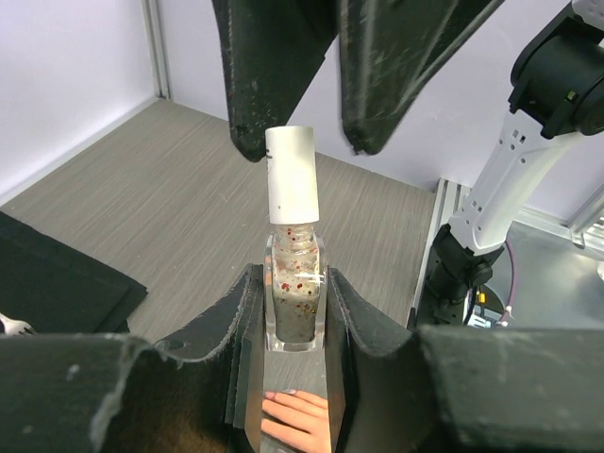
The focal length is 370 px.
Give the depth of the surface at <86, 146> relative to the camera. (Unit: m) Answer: I'd estimate 0.756 m.
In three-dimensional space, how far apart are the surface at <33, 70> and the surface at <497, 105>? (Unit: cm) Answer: Around 83.8 cm.
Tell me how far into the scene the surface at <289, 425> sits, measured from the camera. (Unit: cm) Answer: That's 43.9 cm.
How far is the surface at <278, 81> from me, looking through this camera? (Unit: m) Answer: It's 0.128 m away.
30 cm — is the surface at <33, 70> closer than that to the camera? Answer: No
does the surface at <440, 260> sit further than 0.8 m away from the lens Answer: No
